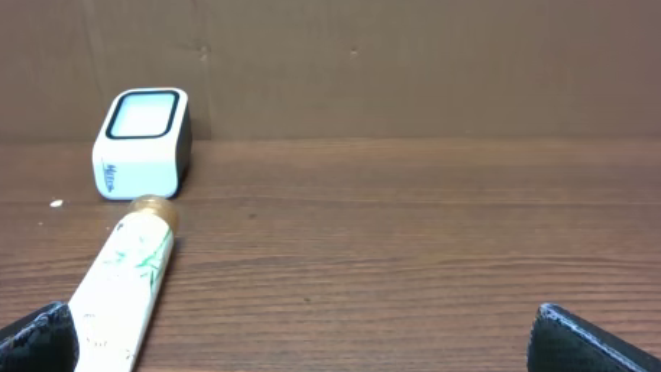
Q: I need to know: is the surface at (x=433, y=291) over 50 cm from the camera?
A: nope
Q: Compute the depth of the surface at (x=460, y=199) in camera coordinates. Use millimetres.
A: 497 mm
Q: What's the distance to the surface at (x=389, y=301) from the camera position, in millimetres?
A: 368 mm
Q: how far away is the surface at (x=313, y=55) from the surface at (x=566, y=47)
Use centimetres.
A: 30.9 cm
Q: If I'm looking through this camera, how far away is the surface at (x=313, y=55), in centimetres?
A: 59.0 cm
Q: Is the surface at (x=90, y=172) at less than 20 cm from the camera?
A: nope
